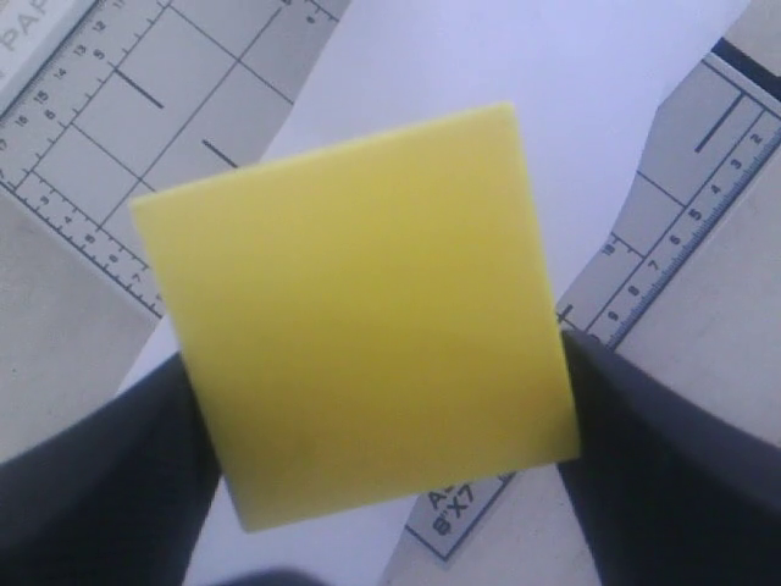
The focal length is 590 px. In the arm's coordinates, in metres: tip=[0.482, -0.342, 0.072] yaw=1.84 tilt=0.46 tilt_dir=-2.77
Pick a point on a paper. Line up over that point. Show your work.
Paper: at (356, 289)
Going straight down, the gripper lands at: (380, 403)
Error right in the image ~ -0.003 m
Error up in the image ~ 0.022 m
Image right, in the arm's axes = (cos(yaw), sin(yaw)) = (cos(1.84), sin(1.84)) = (-0.266, 0.964)
Image up, in the arm's axes = (-sin(yaw), cos(yaw)) = (-0.964, -0.266)
Move = error right * image right + error up * image up = -0.003 * (-0.266, 0.964) + 0.022 * (-0.964, -0.266) = (-0.020, -0.009) m
Goal = tip + move = (0.482, -0.342) + (-0.020, -0.009) = (0.462, -0.351) m
Distance to move = sqrt((-0.020)**2 + (-0.009)**2) = 0.022 m
Lined up before moving (within 0.02 m)? 0.022 >= 0.02, so no
